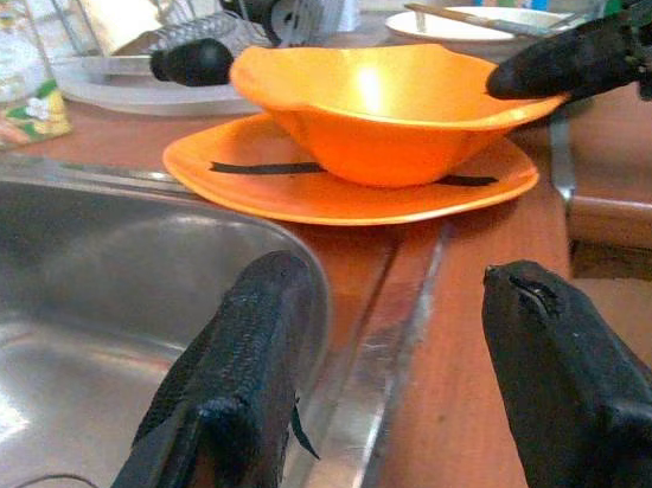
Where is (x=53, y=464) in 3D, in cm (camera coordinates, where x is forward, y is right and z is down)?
(34.2, -19.0, 15.5)

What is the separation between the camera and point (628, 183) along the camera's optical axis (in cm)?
30.6

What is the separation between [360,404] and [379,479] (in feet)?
0.083

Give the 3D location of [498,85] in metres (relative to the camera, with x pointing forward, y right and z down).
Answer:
(0.261, 0.096, -0.088)

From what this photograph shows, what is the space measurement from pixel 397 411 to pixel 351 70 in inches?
10.41

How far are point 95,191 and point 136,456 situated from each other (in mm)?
305

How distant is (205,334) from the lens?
72 millimetres

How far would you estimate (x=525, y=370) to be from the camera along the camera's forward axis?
7.8 cm

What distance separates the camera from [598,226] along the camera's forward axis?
0.978 feet

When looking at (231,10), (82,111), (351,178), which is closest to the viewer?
(351,178)

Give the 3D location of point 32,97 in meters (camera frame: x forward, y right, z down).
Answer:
(0.399, -0.240, -0.120)

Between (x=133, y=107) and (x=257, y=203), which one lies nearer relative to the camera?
(x=257, y=203)

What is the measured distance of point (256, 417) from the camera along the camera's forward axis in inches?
2.39

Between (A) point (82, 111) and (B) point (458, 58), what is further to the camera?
(A) point (82, 111)

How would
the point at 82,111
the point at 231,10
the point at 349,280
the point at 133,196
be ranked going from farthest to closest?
1. the point at 231,10
2. the point at 82,111
3. the point at 133,196
4. the point at 349,280

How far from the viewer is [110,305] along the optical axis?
0.386m

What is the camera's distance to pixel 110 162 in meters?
0.376

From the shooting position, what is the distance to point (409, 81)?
353 mm

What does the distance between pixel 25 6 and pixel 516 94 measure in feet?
1.240

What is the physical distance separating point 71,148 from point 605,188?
1.338ft

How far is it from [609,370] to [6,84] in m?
0.457

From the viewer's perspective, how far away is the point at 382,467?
0.157m

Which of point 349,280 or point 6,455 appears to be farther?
point 6,455
